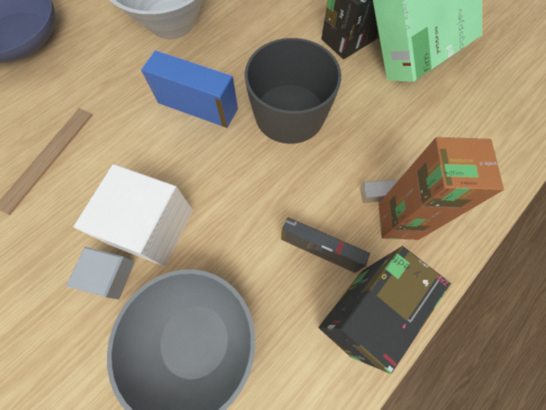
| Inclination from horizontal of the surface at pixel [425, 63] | 52° |
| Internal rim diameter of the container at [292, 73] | 7.6 centimetres |
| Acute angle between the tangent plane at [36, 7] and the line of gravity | 53° |
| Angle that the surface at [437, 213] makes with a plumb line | 0° |
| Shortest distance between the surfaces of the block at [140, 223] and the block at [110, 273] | 0.5 centimetres |
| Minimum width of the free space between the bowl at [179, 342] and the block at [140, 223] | 1.6 centimetres |
